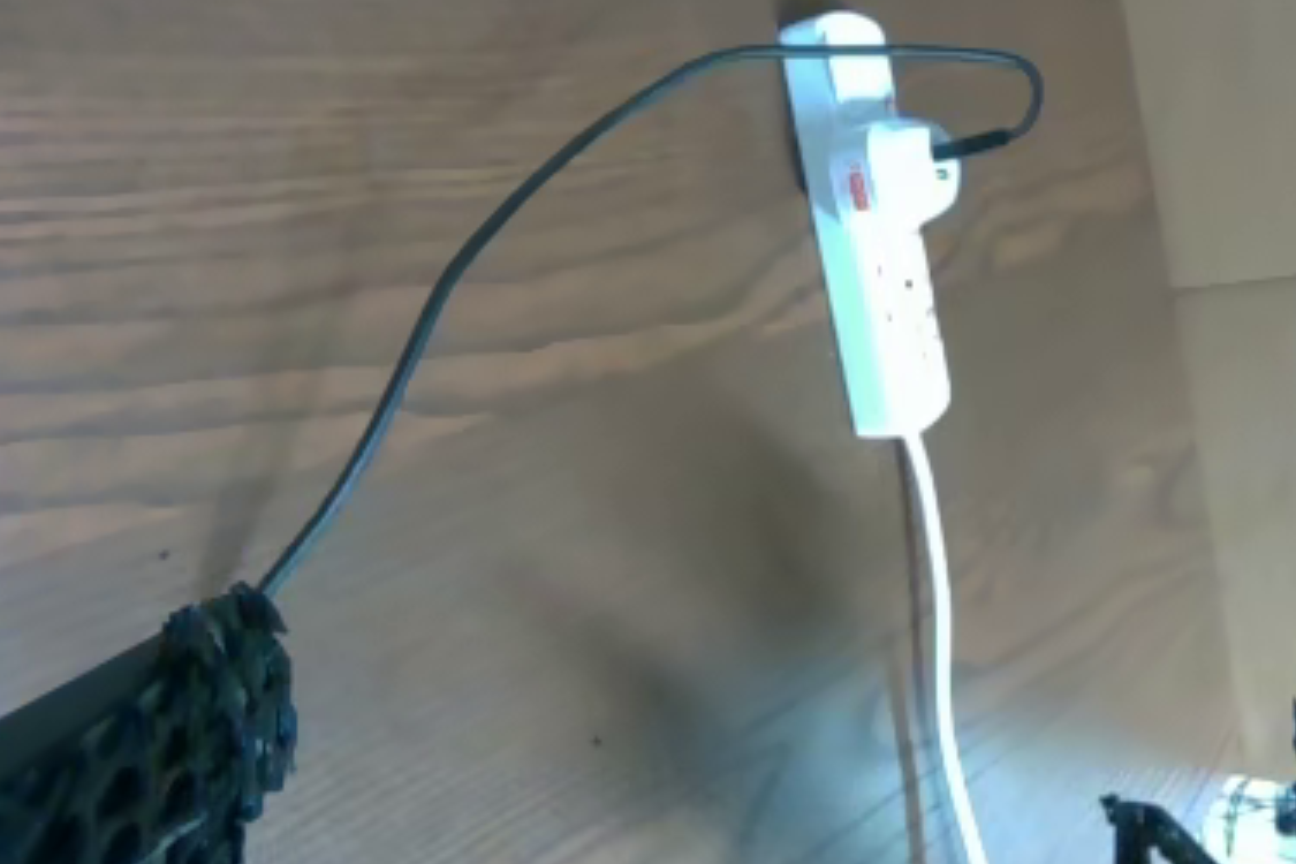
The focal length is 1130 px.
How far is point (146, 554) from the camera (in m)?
0.30
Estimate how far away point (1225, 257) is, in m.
0.87
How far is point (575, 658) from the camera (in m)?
0.41
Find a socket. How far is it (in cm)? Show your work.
Pixel: (883, 191)
Opposite edges: (858, 56), (931, 422)
Span in pixels = sqrt((931 - 858)^2 + (422 - 56)^2) = 373 px
Physical span ≈ 18.4 cm
Depth = focal length * physical span / span in pixels = 1130 * 18.4 / 373 = 55.7 cm
